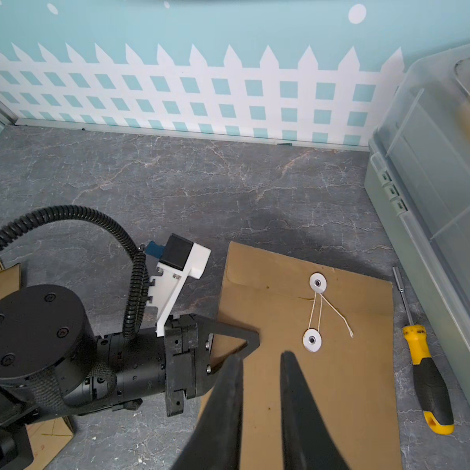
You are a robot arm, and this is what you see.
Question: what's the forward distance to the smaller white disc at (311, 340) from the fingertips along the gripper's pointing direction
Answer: 17.7 cm

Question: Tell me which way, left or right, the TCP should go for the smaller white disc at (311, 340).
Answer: right

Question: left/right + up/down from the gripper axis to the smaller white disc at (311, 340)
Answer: right 6.3 cm, down 18.0 cm

